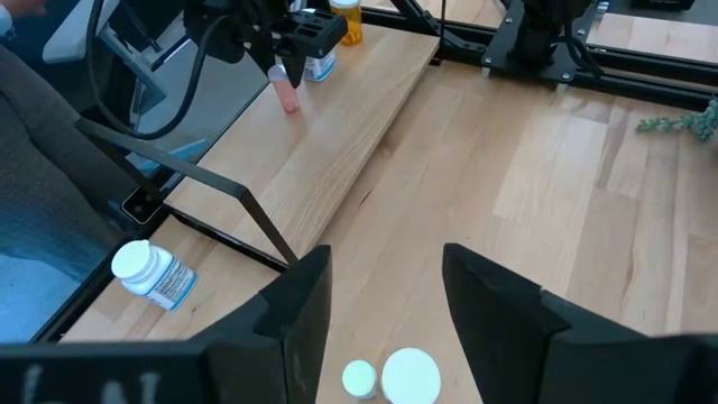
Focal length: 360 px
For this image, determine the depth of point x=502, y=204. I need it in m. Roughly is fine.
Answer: 0.43 m
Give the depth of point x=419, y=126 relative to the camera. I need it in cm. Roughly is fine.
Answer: 51 cm
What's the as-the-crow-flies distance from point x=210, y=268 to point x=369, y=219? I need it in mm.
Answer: 199 mm
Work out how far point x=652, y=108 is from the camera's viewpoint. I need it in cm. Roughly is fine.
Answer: 47 cm
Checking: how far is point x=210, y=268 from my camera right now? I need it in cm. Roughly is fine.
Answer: 43 cm
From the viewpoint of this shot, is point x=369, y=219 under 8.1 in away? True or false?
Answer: false
